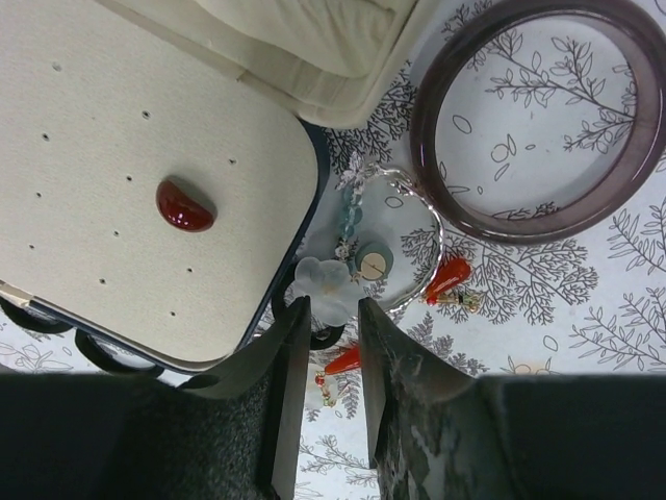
Would the lens need a longer focus distance for the red half-moon stud near (185, 205) than for the red drop earring near (343, 361)?
no

If the image were flipped vertically, which would be further left, the round stud near (373, 260) or the red half-moon stud near (185, 205)?
the red half-moon stud

If a vertical line is drawn on the image halfway between the red half-moon stud near (185, 205) and the red drop earring near (343, 361), is the red drop earring near (343, 361) to its left or right?
right

